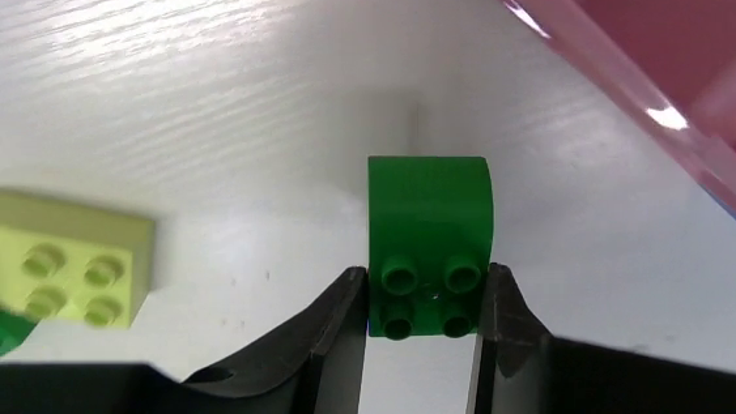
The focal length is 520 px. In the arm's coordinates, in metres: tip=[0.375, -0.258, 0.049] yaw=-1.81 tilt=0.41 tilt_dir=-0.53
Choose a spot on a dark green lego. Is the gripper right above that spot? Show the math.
Dark green lego: pixel (432, 204)
Spot straight below the gripper: (397, 282)
Gap right in the picture ≈ 0.008 m
Gap up in the picture ≈ 0.030 m
Picture right, in the arm's axes = (cos(yaw), sin(yaw)) = (cos(-1.81), sin(-1.81)) = (-0.237, -0.972)
Picture up, in the arm's axes = (-sin(yaw), cos(yaw)) = (0.972, -0.237)
Move = gap right × picture right + gap up × picture up = 0.008 × (-0.237, -0.972) + 0.030 × (0.972, -0.237) = (0.027, -0.015) m
New position = tip + move = (0.375, -0.258) + (0.027, -0.015) = (0.402, -0.273) m
Distance to move = √(0.027² + (-0.015)²) = 0.031 m
Lined up (within 0.02 m)? 0.031 ≥ 0.02, so no
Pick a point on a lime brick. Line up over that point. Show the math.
Lime brick: pixel (73, 260)
Spot straight below the gripper: (397, 282)
Gap right in the picture ≈ -0.094 m
Gap up in the picture ≈ 0.005 m
Picture right, in the arm's axes = (cos(yaw), sin(yaw)) = (cos(-1.81), sin(-1.81)) = (-0.237, -0.972)
Picture up, in the arm's axes = (-sin(yaw), cos(yaw)) = (0.972, -0.237)
Move = gap right × picture right + gap up × picture up = -0.094 × (-0.237, -0.972) + 0.005 × (0.972, -0.237) = (0.027, 0.090) m
New position = tip + move = (0.375, -0.258) + (0.027, 0.090) = (0.402, -0.168) m
Distance to move = √(0.027² + 0.090²) = 0.094 m
Lined up before the move (within 0.02 m)? 0.094 ≥ 0.02, so no
